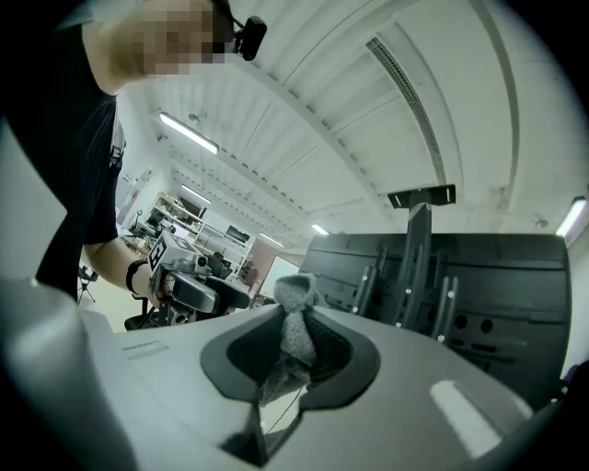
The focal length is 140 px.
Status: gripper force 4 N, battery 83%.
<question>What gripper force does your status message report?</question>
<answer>The reported gripper force is 4 N.</answer>
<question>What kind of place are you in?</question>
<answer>I'm in an indoor room that looks like a workshop or lab, with shelves of equipment at the back.</answer>
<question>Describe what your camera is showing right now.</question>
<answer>A grey piece of fabric is held between dark gripper jaws, with a person holding another device on the left, a large black panel on the right and a ceiling with strip lights above.</answer>
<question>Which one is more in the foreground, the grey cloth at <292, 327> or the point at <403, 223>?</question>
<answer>The grey cloth at <292, 327></answer>
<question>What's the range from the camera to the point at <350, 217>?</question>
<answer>~2.70 m</answer>
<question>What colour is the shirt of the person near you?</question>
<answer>The person's shirt is black.</answer>
